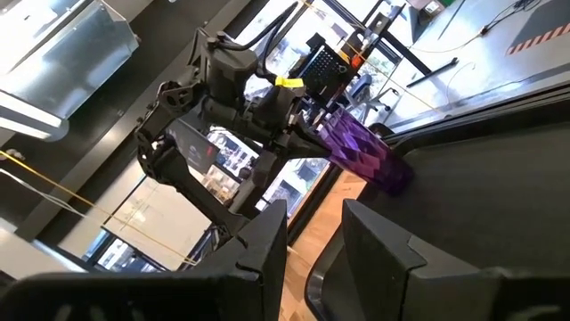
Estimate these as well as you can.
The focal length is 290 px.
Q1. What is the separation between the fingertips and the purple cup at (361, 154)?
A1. Distance is 37.1 cm.

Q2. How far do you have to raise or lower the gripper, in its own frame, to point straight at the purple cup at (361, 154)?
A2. The gripper should go 9.8 cm down.

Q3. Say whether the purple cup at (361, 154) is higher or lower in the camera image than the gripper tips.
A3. In the camera image, the purple cup at (361, 154) appears higher than the gripper tips.

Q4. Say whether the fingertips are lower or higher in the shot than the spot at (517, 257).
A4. The fingertips are higher in the shot.

